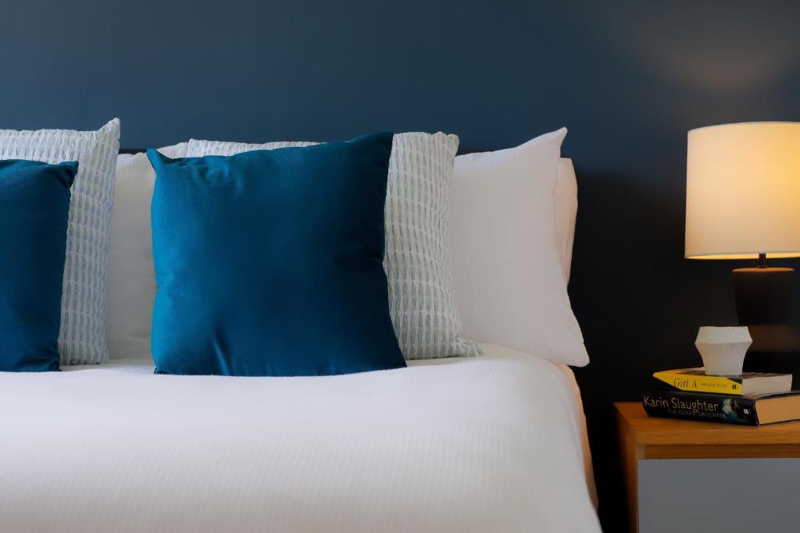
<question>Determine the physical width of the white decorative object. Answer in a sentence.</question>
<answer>It's about 0.10m across.</answer>
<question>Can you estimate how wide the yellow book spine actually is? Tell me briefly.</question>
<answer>The yellow book spine: about 0.03m.</answer>
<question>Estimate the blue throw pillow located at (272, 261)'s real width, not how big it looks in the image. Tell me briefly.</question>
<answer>0.44m wide.</answer>
